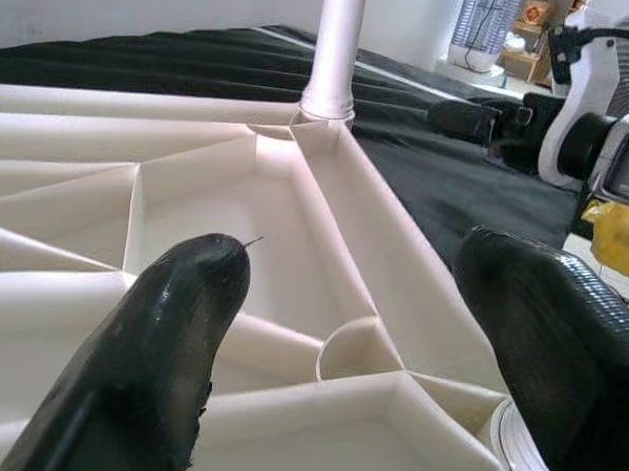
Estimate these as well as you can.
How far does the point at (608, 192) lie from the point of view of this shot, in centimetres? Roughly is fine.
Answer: 26 cm
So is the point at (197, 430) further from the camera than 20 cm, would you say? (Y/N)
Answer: N
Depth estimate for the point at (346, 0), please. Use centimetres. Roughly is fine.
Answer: 36 cm
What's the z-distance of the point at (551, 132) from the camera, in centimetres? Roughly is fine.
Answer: 27 cm
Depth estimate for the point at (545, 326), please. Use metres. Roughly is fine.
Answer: 0.07 m
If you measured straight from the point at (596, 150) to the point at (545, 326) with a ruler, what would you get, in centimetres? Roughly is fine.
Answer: 25 cm
